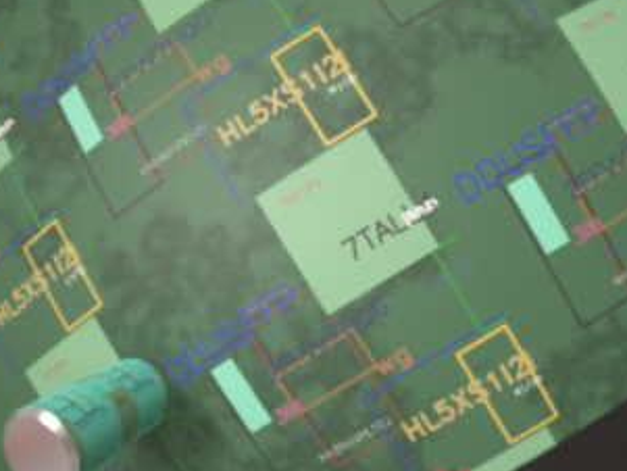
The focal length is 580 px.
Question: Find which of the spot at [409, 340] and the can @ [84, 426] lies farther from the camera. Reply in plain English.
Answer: The spot at [409, 340], it's more distant.

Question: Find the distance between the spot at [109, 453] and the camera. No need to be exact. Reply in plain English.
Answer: Approximately 31 cm.

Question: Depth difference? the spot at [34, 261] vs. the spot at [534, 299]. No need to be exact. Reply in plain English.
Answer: My estimate is 6 cm.

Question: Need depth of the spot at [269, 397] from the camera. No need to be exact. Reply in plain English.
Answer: Looks like 39 cm.

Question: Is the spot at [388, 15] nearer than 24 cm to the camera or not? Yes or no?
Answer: No.

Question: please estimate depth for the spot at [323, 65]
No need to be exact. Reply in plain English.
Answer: Looks like 38 cm.

